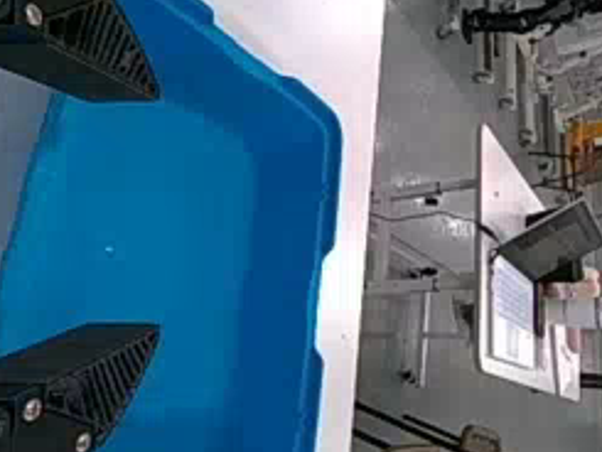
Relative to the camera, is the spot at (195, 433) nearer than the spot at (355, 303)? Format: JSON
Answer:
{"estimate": true}
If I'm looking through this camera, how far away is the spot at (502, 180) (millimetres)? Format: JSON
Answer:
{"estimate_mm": 1365}
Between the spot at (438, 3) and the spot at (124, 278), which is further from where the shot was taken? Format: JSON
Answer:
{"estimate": "spot at (438, 3)"}
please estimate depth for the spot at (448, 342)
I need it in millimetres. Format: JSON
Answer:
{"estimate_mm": 2788}
